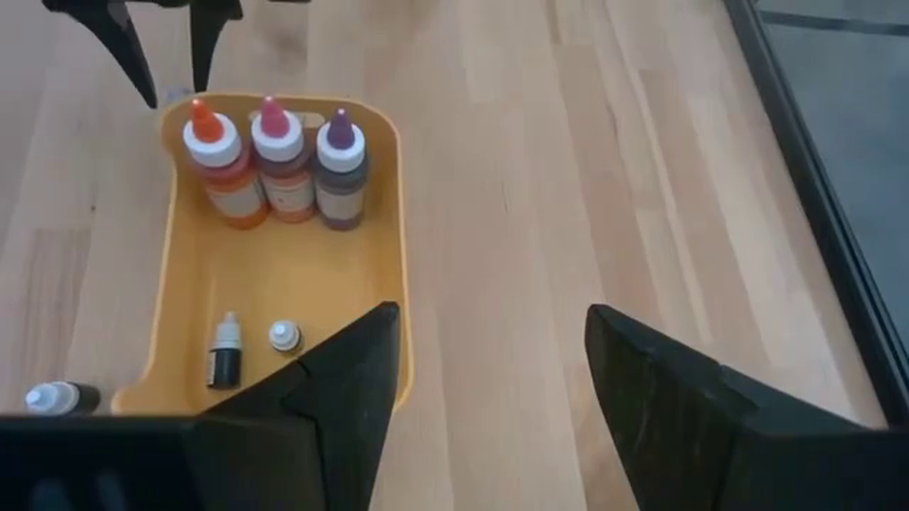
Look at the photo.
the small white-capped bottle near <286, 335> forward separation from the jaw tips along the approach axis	0.15 m
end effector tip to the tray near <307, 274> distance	0.25 m
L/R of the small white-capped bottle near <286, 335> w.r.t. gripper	left
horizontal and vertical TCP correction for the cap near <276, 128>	left 0.11 m / up 0.03 m
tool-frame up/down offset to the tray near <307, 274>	down 0.07 m
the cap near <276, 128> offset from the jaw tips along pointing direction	0.17 m
